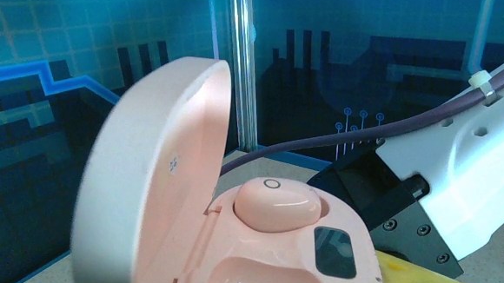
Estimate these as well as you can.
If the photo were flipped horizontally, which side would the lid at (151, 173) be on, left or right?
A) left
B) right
B

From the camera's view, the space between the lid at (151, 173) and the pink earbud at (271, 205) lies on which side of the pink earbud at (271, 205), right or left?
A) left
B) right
A

